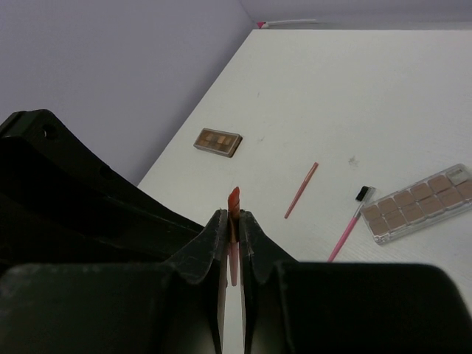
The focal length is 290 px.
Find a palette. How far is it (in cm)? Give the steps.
Location: (441, 195)
Endpoints: (411, 184), (429, 225)
Apparent span = sqrt((429 - 411)**2 + (225 - 184)**2) = 45 px
Real span ~ 5.3 cm
Distance = focal length * real span / apparent span = 290 * 5.3 / 45 = 34.2 cm
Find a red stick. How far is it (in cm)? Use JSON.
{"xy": [315, 166], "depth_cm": 46.9}
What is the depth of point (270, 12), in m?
0.752
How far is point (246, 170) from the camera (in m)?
0.556
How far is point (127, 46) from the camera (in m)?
0.665
